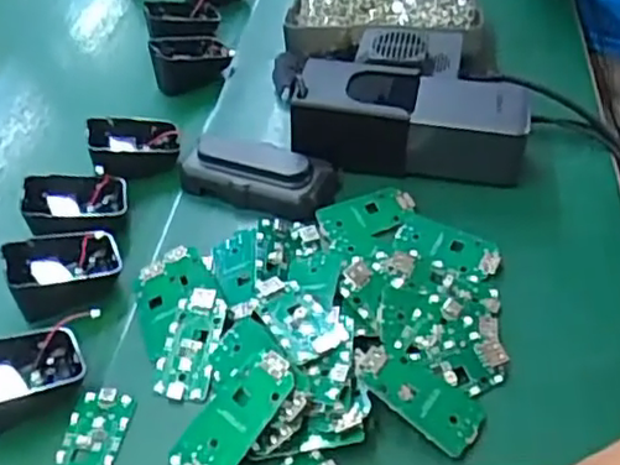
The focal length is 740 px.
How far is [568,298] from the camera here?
444mm

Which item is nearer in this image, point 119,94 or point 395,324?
point 395,324

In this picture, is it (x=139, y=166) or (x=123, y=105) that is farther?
(x=123, y=105)

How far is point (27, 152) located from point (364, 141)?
28.4cm

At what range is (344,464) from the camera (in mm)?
370

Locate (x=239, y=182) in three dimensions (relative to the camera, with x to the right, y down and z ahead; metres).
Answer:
(-0.048, -0.035, 0.501)

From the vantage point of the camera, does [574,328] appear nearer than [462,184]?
Yes

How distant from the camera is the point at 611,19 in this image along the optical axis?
0.729 m

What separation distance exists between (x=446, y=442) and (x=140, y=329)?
0.180m

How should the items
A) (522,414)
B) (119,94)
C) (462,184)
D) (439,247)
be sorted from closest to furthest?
1. (522,414)
2. (439,247)
3. (462,184)
4. (119,94)

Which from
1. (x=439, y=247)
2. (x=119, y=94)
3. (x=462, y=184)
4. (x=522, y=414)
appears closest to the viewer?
(x=522, y=414)

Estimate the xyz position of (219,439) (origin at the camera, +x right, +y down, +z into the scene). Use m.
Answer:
(-0.044, 0.100, 0.364)

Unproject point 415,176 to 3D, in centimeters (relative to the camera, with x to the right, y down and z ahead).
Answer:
(7.2, -4.0, 51.9)

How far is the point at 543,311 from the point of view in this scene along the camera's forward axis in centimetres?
43.6

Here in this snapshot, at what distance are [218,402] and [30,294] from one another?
146 millimetres

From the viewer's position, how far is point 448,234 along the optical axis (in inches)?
18.57

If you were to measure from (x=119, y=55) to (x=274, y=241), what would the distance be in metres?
0.927

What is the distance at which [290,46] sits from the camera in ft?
1.972

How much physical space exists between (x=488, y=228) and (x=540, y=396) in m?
0.117

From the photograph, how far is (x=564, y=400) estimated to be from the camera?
0.400 meters

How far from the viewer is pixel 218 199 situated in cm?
51.2

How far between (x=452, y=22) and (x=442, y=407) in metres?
0.350

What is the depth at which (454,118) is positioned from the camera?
48.6cm
